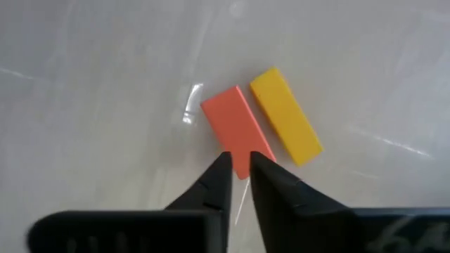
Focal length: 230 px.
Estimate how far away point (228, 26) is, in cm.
18.2
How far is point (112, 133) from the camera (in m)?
0.184
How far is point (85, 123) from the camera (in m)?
0.183
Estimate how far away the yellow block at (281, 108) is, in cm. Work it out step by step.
Actual span: about 7.3 cm
Edge pixels: (261, 74), (311, 158)
Span in the image = sqrt((311 - 261)^2 + (158 - 74)^2) = 98 px
Distance = focal length * actual span / span in the image = 230 * 7.3 / 98 = 17.1 cm
